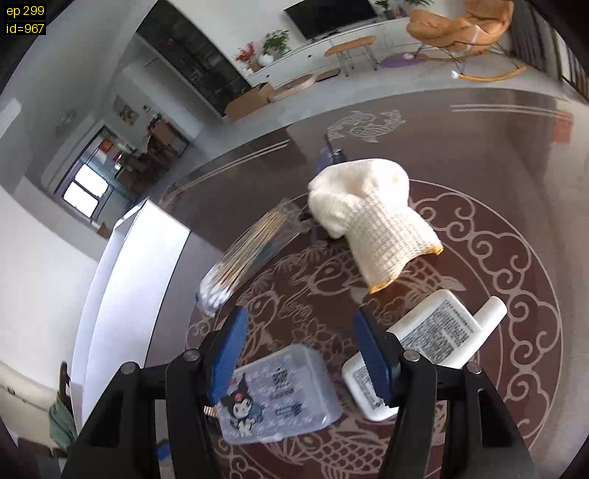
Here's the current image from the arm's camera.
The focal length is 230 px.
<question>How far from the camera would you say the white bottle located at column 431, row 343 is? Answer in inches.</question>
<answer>roughly 4.2 inches</answer>
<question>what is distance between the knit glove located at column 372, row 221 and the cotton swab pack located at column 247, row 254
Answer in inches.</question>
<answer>roughly 5.3 inches</answer>
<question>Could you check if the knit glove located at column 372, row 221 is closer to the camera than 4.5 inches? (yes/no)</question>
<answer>no</answer>
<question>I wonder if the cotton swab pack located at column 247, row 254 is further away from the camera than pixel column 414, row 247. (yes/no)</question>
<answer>yes</answer>
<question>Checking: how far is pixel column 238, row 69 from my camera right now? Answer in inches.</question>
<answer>roughly 83.0 inches</answer>
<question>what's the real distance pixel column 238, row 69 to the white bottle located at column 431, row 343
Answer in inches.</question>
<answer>roughly 127.3 inches</answer>
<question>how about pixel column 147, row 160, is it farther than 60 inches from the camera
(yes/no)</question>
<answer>yes</answer>
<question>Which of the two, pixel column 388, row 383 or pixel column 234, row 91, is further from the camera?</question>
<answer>pixel column 234, row 91</answer>
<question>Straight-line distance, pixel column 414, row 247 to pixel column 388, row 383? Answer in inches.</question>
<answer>roughly 3.5 inches</answer>
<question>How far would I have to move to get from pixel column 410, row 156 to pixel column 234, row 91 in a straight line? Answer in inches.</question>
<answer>roughly 130.5 inches</answer>
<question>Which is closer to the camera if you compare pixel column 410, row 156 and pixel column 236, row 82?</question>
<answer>pixel column 410, row 156</answer>
